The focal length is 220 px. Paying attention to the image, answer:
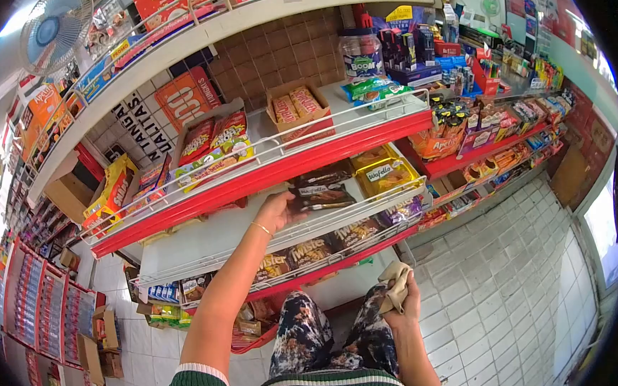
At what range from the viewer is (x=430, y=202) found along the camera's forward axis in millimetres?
502

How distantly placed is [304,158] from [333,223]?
0.19 metres

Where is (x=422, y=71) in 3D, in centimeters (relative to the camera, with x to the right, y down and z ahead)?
(35.7, -37.3, 53.5)

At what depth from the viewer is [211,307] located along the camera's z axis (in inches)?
11.13

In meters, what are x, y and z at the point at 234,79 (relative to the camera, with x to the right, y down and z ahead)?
(-0.182, -0.282, 0.469)

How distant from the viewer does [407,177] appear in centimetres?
48.8

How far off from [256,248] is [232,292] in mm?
91

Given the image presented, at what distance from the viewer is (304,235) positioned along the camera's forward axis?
0.49m

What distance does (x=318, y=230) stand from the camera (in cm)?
48.7

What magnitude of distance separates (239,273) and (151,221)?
0.725 ft

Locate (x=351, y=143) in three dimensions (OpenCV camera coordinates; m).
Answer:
(0.074, -0.086, 0.371)

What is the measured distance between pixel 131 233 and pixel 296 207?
0.39m

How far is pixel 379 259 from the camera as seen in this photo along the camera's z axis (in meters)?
0.98

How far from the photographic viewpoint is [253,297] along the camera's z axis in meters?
0.63

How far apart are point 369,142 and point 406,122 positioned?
0.09 m

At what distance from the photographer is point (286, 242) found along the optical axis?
0.49 meters

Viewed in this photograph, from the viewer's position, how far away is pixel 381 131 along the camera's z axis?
0.37m
